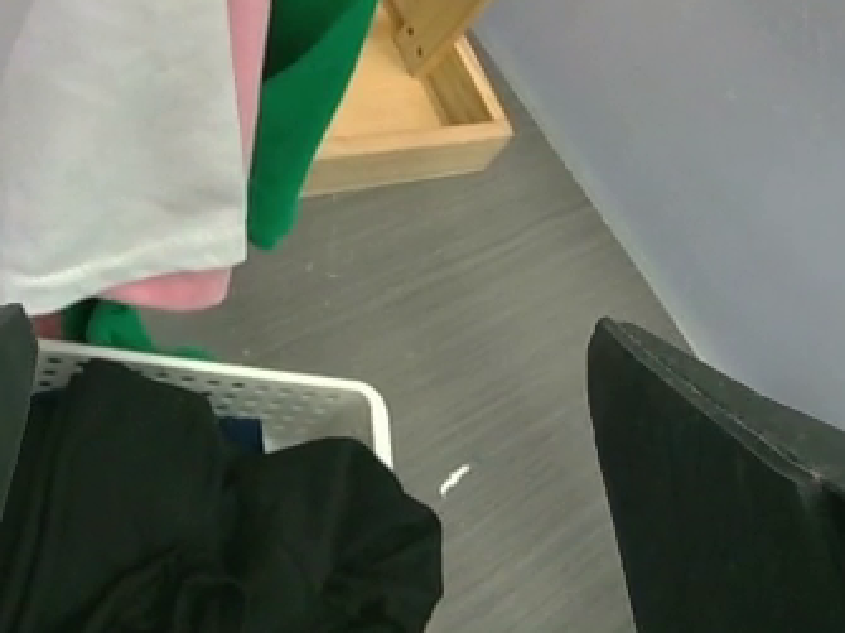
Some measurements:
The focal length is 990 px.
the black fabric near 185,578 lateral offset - 6.0 cm left.
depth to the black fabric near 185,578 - 43.6 cm.
